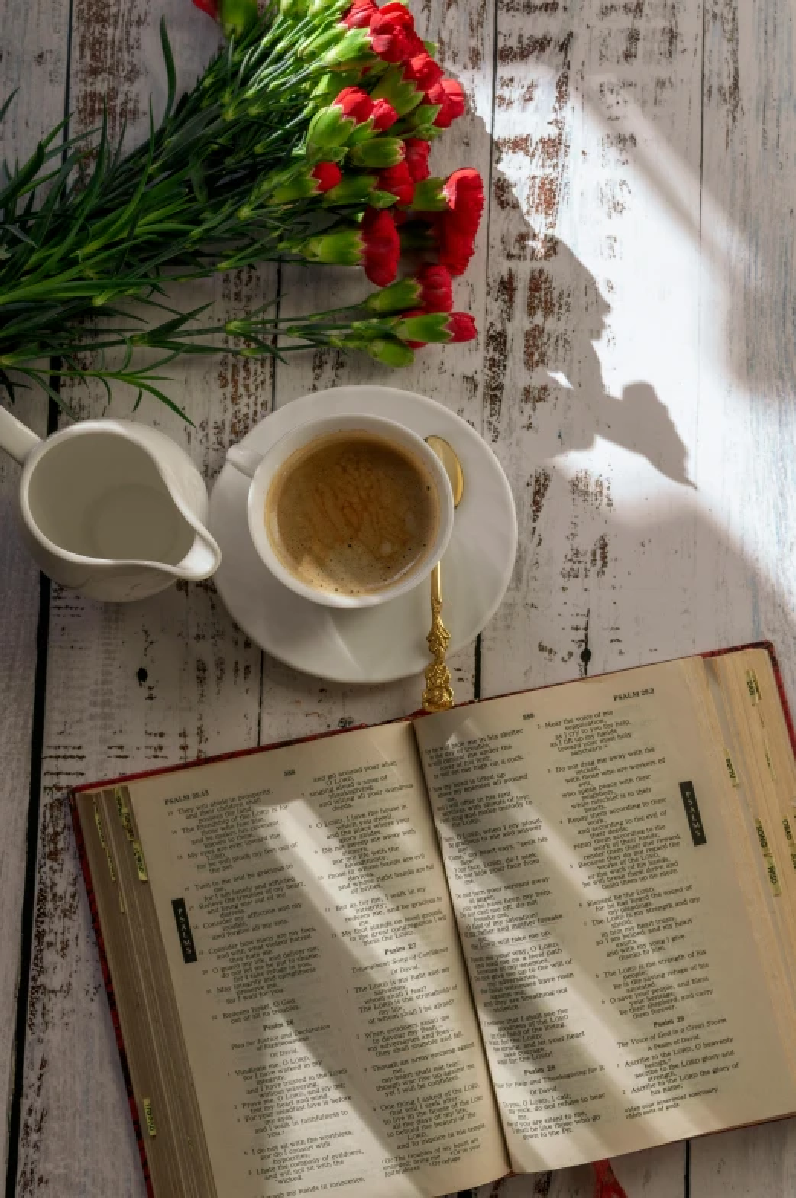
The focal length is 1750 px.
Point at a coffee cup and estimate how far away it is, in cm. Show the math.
Location: (347, 509)
Opposite edges: (226, 459), (449, 534)
Apparent span = √((449 - 226)² + (534 - 459)²) = 235 px
Actual span ≈ 11.1 cm
Distance from the camera = focal length · actual span / apparent span = 1750 · 11.1 / 235 = 82.7 cm
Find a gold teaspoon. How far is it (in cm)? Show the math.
Location: (439, 630)
Opposite edges: (436, 709), (445, 440)
Apparent span = √((445 - 436)² + (709 - 440)²) = 269 px
Actual span ≈ 12.7 cm
Distance from the camera = focal length · actual span / apparent span = 1750 · 12.7 / 269 = 82.6 cm
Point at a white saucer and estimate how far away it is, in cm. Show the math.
Location: (399, 616)
Opposite edges: (240, 625), (506, 482)
Apparent span = √((506 - 240)² + (625 - 482)²) = 302 px
Actual span ≈ 14.3 cm
Distance from the camera = focal length · actual span / apparent span = 1750 · 14.3 / 302 = 82.9 cm
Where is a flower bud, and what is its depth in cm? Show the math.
Location: (437, 327)
Opposite edges: (396, 329), (474, 326)
Apparent span = √((474 - 396)² + (329 - 326)²) = 78 px
Actual span ≈ 3.7 cm
Distance from the camera = focal length · actual span / apparent span = 1750 · 3.7 / 78 = 83.0 cm
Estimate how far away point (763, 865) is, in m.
0.82
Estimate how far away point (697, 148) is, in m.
0.88
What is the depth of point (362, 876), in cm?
82.3
